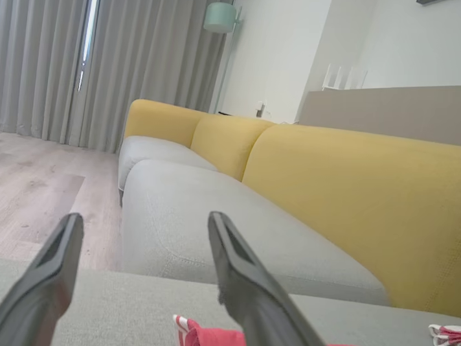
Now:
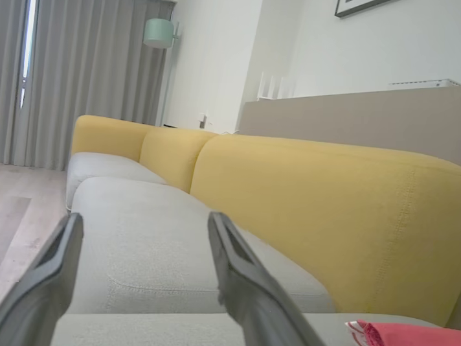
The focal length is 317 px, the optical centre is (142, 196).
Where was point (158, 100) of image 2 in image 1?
[213, 87]
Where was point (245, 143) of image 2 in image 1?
[303, 134]
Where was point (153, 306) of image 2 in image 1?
[207, 280]
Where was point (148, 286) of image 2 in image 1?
[203, 261]
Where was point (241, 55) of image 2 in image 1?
[308, 42]
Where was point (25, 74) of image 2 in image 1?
[85, 57]
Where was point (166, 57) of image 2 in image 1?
[226, 42]
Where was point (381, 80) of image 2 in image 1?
out of view
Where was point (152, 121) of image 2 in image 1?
[206, 107]
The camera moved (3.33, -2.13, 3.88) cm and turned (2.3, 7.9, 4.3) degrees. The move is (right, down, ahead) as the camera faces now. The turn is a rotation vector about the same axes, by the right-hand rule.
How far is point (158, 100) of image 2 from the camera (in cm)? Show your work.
Same point in image 1: (213, 87)
Lens distortion: small
With the camera's turn undone = (213, 87) rotated by (-2.3, -7.9, -4.3) degrees = (160, 100)
Disparity in x = 160 - 158 = 2 px, too small to triangulate
Depth ≈ 370.1 cm
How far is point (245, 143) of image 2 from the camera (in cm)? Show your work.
Same point in image 1: (303, 134)
Lens distortion: small
With the camera's turn undone = (303, 134) rotated by (-2.3, -7.9, -4.3) degrees = (246, 141)
Disparity in y = 141 - 143 = -2 px, too small to triangulate
Depth ≈ 131.8 cm
